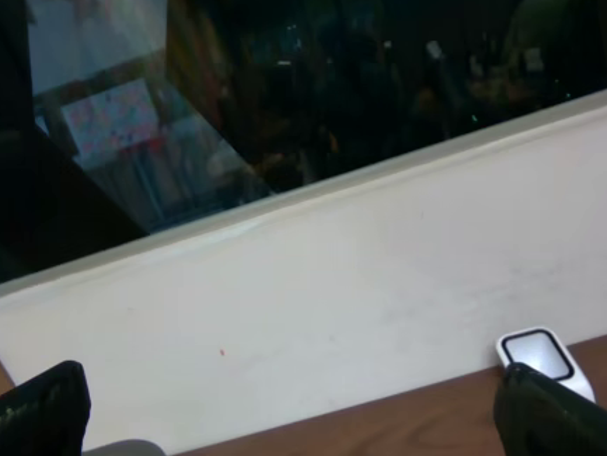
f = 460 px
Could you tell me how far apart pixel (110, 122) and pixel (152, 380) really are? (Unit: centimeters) 41.5 cm.
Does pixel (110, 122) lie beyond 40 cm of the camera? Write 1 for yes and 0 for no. 1
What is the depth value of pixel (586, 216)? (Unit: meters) 0.683 m.
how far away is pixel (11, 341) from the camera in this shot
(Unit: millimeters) 706 mm.
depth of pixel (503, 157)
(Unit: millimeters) 651 mm.
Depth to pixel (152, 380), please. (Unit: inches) 29.1 in.
